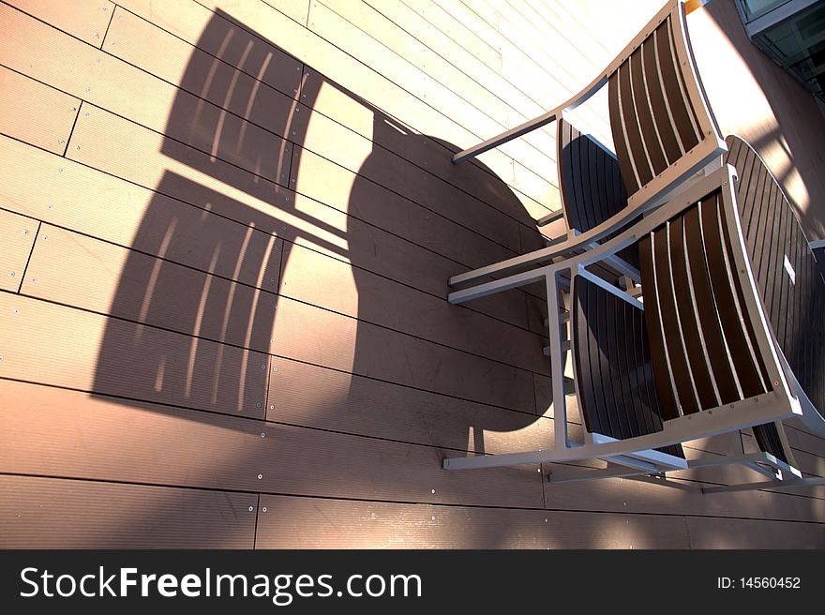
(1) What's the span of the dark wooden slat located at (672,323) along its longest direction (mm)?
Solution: 406 millimeters
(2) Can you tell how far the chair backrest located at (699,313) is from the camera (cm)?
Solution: 165.1 centimeters
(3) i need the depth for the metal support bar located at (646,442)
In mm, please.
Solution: 1670 millimeters
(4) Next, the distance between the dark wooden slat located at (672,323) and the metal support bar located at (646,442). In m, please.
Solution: 0.263 meters
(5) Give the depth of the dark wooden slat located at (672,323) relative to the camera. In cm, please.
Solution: 169.8 centimeters
